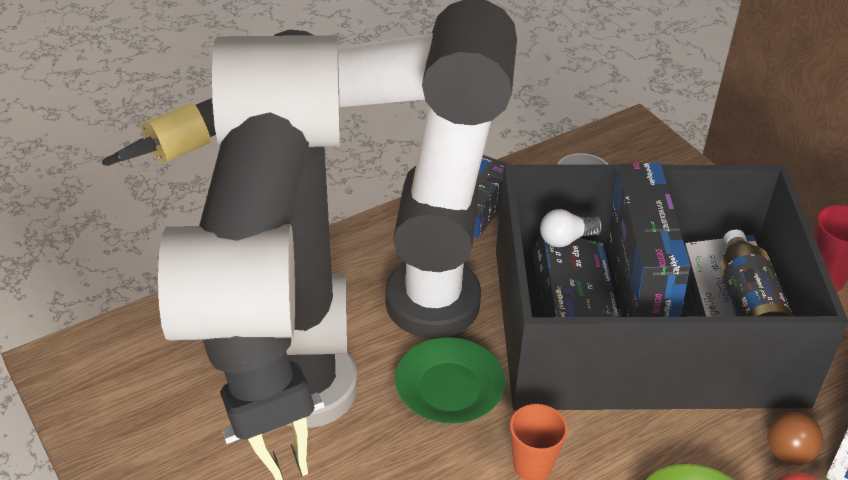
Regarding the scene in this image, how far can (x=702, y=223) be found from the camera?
1679 mm

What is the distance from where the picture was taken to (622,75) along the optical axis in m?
3.526

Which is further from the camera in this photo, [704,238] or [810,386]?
[704,238]

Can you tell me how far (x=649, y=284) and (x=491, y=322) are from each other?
10.33 inches

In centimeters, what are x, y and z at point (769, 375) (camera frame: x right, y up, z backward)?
(44.4, -17.4, -146.9)

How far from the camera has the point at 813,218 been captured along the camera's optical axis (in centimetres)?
203.4

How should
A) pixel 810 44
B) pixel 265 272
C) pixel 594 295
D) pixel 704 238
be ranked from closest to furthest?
pixel 265 272, pixel 594 295, pixel 704 238, pixel 810 44

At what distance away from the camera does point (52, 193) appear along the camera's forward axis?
306.1 centimetres

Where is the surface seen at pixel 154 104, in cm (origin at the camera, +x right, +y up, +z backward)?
(-79.1, 39.8, -335.5)

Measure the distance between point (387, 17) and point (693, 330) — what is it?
250.7 cm

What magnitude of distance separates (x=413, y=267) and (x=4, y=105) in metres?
2.197

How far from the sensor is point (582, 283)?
1526mm

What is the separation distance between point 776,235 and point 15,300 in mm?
1892

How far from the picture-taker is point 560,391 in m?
1.479

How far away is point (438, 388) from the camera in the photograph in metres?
1.521

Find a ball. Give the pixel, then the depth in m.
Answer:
(795, 438), 1.410 m

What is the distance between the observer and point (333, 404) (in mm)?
1460

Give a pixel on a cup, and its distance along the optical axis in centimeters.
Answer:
(536, 434), 143.7 centimeters

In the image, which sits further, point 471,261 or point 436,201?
point 471,261
